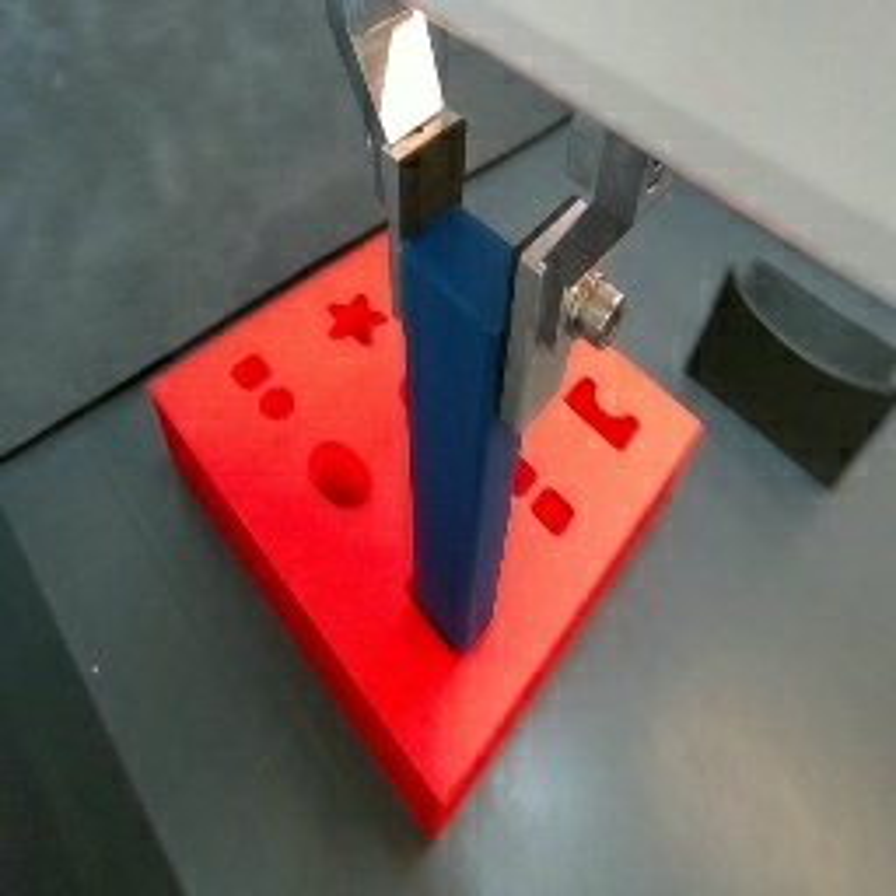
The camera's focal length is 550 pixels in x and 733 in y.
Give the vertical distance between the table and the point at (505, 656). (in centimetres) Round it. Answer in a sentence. Relative to the table, the height of the point at (505, 656) is 5 centimetres.
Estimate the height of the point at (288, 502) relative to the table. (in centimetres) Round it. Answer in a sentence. Measured up from the table, the point at (288, 502) is at 5 centimetres.
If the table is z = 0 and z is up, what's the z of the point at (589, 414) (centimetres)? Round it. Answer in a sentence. Relative to the table, the height of the point at (589, 414) is 4 centimetres.
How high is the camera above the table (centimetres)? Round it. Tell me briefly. The lens's height over the table is 27 centimetres.
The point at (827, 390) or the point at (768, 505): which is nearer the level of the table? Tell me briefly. The one that's lower is the point at (768, 505).
